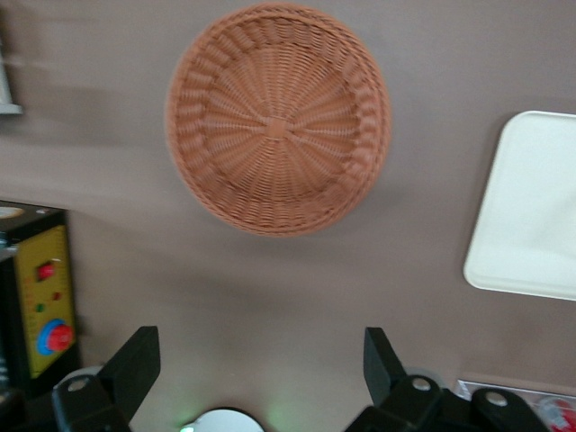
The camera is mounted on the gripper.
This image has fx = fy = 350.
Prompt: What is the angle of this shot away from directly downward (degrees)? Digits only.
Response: 17

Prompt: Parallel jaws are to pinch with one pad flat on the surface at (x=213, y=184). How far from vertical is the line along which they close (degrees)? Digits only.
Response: 54

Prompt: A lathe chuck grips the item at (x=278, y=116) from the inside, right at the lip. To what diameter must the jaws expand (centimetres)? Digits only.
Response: 27.3

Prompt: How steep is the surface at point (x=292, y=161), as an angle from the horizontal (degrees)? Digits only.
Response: 1

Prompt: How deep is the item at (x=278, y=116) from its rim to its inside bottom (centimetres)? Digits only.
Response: 4.5

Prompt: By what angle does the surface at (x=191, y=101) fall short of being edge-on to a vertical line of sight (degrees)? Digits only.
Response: 31

